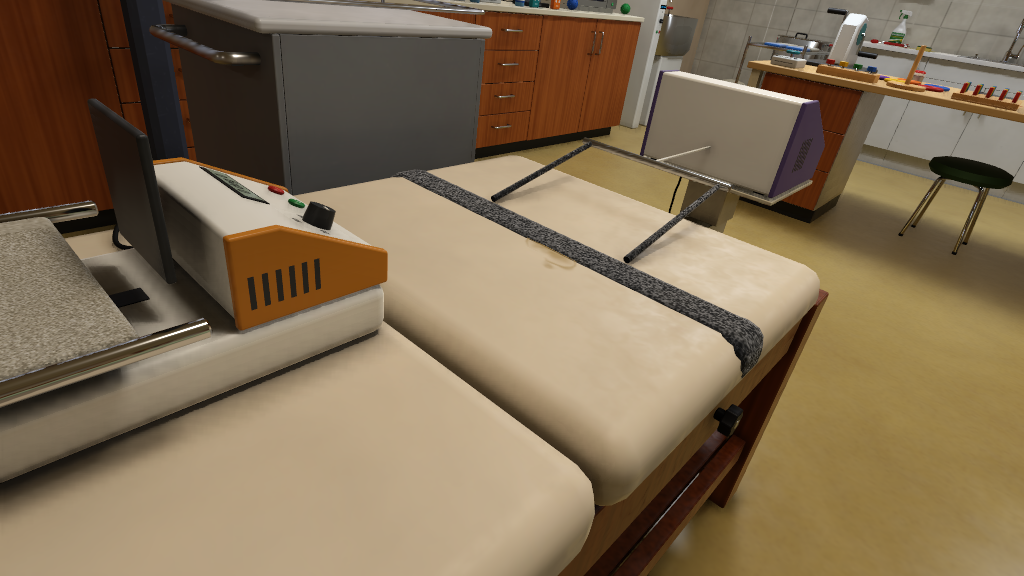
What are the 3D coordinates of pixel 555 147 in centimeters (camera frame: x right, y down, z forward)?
(31.3, -101.0, 395.4)

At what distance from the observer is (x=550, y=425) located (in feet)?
1.736

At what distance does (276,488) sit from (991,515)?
1.745 meters

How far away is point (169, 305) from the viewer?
49.1cm

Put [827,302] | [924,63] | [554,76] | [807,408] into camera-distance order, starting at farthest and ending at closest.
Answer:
1. [924,63]
2. [554,76]
3. [827,302]
4. [807,408]

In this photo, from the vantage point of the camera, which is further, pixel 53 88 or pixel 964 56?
pixel 964 56

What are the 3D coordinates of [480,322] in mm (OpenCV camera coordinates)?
(-37, 40, 637)

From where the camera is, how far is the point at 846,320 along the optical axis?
219.8 centimetres

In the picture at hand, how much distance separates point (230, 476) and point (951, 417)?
207.5 centimetres

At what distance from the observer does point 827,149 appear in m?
2.945

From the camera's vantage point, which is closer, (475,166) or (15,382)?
(15,382)

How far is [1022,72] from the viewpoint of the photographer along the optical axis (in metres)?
3.931

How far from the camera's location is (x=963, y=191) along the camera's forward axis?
4.305 m

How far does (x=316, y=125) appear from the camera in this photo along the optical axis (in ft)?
3.522

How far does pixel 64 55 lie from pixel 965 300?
3682 mm

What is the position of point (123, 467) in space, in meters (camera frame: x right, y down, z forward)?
(-0.289, 0.134, 0.410)

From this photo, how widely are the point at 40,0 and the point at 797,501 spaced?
258.5 centimetres

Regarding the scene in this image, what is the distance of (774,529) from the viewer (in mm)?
1265

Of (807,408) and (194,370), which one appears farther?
(807,408)

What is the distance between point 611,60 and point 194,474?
13.480ft

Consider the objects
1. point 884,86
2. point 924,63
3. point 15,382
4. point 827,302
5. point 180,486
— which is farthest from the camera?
point 924,63

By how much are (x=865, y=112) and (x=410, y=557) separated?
3.505m

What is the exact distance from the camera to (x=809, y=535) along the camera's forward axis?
1263 mm
